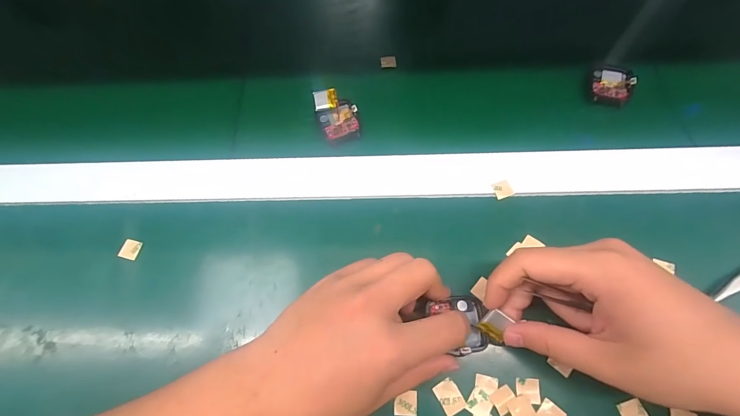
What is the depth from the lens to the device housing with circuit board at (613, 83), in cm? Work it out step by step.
Opposite edges: (589, 83), (637, 83)
Actual span across the line of sight ≈ 4.5 cm
Apparent span = 637 - 589 = 48 px
Focal length ≈ 330 px
Depth = focal length × actual span / apparent span = 330 × 4.5 / 48 = 30.9 cm
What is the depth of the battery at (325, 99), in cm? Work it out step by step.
Opposite edges: (314, 101), (337, 97)
Actual span across the line of sight ≈ 2.2 cm
Apparent span = √((337 - 314)² + (101 - 97)²) = 23 px
Depth = focal length × actual span / apparent span = 330 × 2.2 / 23 = 31.6 cm
